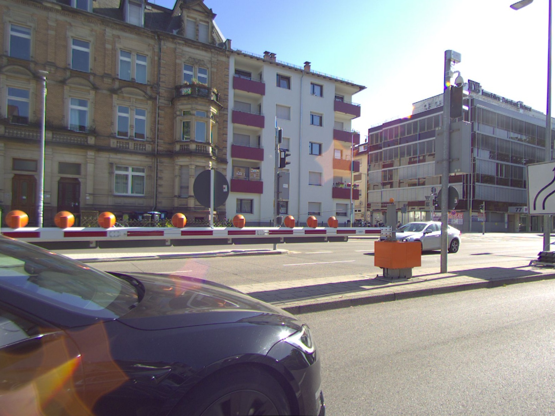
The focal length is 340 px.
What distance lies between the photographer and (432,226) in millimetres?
15935

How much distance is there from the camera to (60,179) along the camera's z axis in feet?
75.1

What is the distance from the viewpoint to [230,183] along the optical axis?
2824 cm

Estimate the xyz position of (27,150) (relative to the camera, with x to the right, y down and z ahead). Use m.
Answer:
(-15.82, -3.51, 21.72)

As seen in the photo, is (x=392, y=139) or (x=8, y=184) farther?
(x=392, y=139)

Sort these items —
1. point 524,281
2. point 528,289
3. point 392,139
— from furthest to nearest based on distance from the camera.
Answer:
point 392,139
point 524,281
point 528,289

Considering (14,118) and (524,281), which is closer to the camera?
(524,281)

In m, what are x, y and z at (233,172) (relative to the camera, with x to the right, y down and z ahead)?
(-3.63, -2.84, 28.45)

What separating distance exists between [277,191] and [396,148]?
43689mm

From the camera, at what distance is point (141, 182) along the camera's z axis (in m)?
25.7

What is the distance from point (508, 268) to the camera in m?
8.60

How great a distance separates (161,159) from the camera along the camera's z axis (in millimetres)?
25499

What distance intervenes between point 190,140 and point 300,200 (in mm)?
11678

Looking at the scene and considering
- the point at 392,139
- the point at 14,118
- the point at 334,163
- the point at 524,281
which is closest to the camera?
the point at 524,281

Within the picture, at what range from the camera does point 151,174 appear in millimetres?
25416

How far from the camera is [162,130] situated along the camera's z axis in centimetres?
2560

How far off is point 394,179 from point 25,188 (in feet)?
157

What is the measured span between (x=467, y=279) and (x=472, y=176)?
43464 mm

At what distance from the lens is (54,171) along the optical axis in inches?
884

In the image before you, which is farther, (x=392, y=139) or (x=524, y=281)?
(x=392, y=139)

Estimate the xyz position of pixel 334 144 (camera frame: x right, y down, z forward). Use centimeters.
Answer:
(593, -637, 3535)

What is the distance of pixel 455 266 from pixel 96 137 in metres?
23.5

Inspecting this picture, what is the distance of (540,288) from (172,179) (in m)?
23.3
